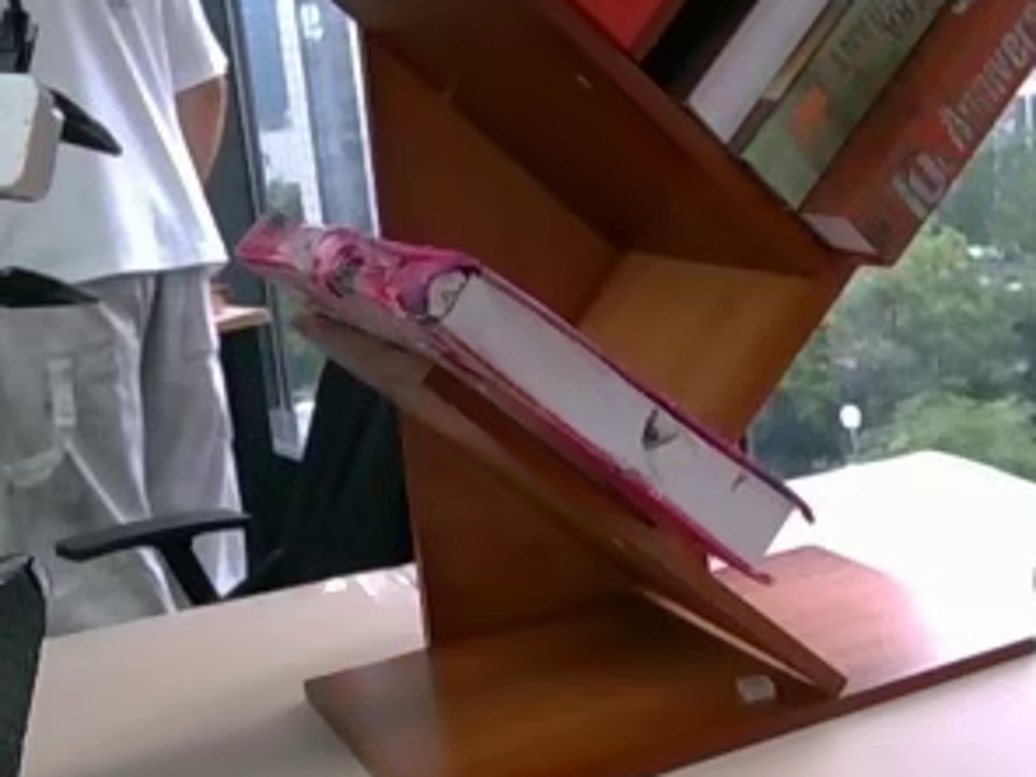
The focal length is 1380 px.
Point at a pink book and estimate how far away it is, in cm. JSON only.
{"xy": [439, 306], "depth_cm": 41.7}
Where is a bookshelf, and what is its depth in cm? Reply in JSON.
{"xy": [687, 684], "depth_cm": 59.8}
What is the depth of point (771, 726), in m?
0.554
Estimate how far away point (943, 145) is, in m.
0.498
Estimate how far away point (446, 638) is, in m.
0.675
